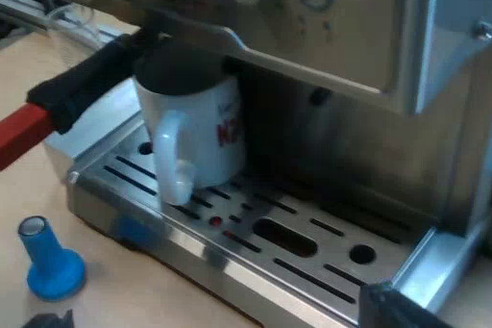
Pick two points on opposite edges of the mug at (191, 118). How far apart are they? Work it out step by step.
Real size ≈ 7.7 cm
Edges: (146, 129), (240, 108)
Size in the image = √((240 − 146)² + (129 − 108)²) = 96 px
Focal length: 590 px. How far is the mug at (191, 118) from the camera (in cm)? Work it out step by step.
Distance = focal length × real size / size in the image = 590 × 7.7 / 96 = 47.3 cm
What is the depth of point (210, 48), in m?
0.318
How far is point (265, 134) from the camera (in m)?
0.503
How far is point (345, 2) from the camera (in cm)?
24.5
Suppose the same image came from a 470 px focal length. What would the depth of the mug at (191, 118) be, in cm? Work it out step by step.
Distance = focal length × real size / size in the image = 470 × 7.7 / 96 = 37.7 cm
